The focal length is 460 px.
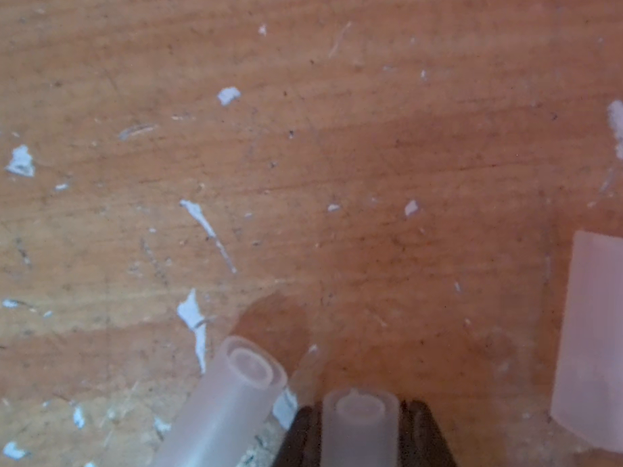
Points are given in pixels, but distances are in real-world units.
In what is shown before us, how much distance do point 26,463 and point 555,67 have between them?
145mm

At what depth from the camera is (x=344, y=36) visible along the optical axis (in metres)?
0.098

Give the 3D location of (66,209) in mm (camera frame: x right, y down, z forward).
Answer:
(-55, -6, 112)

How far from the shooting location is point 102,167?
0.110 meters

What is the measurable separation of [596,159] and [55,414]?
5.19 inches

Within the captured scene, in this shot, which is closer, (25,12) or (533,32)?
(533,32)

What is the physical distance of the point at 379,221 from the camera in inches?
3.92

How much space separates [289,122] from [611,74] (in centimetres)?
7.1

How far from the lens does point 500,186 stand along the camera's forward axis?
94 mm

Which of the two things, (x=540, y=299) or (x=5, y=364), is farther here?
(x=5, y=364)

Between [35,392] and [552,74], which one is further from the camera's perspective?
[35,392]

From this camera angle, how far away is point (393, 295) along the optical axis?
10.0cm

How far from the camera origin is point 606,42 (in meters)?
0.088

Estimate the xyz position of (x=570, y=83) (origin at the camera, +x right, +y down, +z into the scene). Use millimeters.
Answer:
(56, -30, 90)

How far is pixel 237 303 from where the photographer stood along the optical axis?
0.350ft

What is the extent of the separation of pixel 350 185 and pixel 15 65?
83 mm

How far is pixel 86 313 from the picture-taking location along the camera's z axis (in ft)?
0.371

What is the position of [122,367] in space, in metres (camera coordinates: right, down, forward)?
(-0.041, 0.027, 0.113)

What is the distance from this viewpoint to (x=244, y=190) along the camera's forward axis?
104 millimetres

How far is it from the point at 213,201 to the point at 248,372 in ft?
0.116

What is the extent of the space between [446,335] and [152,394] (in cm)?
6.7
